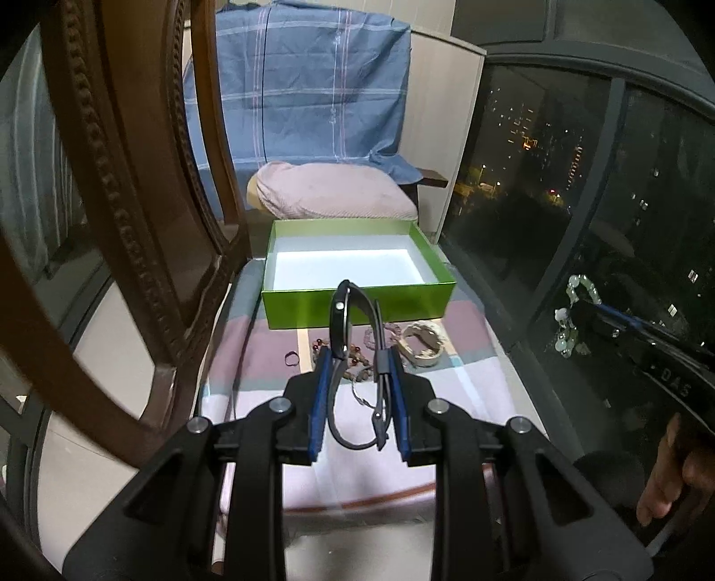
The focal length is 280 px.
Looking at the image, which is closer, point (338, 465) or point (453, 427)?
point (453, 427)

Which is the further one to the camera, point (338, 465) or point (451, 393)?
point (451, 393)

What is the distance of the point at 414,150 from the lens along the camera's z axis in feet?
3.76

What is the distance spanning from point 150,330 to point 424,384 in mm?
224

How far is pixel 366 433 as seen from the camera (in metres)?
0.27

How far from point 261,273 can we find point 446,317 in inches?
12.31

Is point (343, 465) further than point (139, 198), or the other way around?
point (343, 465)

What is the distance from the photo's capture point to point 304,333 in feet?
1.25

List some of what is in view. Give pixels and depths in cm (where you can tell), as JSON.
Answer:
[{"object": "dark window", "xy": [558, 178]}, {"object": "pale woven bangle", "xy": [422, 344]}, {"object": "black band", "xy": [341, 322]}, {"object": "open box", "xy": [357, 308]}, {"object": "pastel checked cloth", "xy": [447, 380], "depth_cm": 33.8}, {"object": "small dark ring", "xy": [292, 357]}]

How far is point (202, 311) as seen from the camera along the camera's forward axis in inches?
10.67

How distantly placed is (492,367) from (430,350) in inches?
3.98

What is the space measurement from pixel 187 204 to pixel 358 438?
12.68 inches

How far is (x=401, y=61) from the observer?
846mm

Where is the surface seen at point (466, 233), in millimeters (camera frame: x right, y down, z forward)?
(542, -251, 1276)

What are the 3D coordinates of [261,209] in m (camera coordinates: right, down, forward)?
(-0.215, -0.164, 0.573)

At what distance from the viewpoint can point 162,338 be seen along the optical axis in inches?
7.60

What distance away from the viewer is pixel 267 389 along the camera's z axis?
0.991ft

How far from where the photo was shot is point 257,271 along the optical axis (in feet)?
1.44
